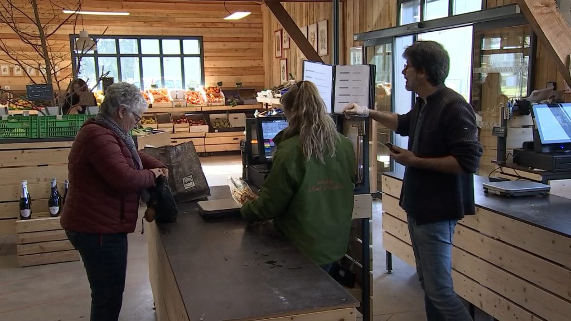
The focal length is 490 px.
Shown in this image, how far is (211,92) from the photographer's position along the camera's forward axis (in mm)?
11125

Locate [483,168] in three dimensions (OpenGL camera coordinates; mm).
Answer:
(2034, -77, -5020)

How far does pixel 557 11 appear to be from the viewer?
3.87 m

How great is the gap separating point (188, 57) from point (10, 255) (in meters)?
7.69

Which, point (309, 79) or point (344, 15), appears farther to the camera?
point (344, 15)

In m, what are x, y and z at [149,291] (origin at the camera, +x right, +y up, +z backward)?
(-1.05, -1.01, -3.77)

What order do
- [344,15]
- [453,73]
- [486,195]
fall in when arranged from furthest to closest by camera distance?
[344,15], [453,73], [486,195]

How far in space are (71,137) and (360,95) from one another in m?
3.24

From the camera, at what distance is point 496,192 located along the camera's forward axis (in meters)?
3.16

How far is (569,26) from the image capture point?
388 centimetres

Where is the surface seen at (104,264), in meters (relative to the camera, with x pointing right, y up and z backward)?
(-0.88, -0.51, -2.36)

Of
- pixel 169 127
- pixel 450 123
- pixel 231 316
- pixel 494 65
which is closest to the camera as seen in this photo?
pixel 231 316

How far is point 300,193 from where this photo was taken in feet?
7.00

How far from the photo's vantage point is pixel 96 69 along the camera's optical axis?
11.2 m

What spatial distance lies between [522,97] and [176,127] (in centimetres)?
714

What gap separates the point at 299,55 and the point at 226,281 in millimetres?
8427

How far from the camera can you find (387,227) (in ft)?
13.3

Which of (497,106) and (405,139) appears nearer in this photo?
(497,106)

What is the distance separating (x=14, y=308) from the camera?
3523 millimetres

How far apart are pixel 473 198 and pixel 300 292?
3.85 ft

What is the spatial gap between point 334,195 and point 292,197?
8.3 inches

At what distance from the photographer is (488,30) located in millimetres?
4840

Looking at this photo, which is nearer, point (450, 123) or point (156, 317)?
point (450, 123)
